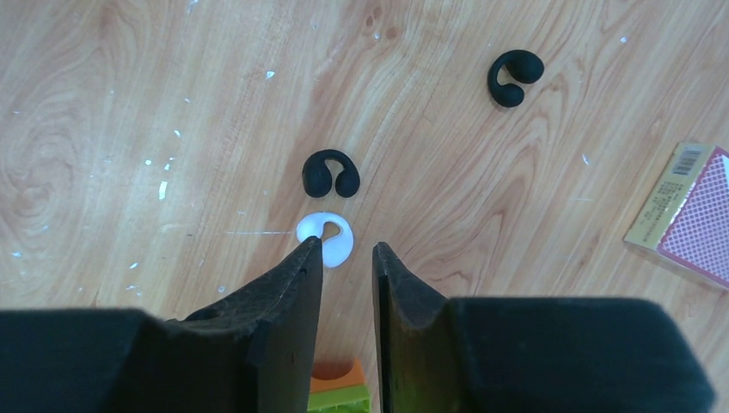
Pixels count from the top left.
1. Quick one: is the black earbud at (524, 66) leftward of the tool tip? (yes/no)
No.
2. Looking down the gripper's axis, how far ahead of the tips is the black earbud at (524, 66)? Round it.
8 centimetres.
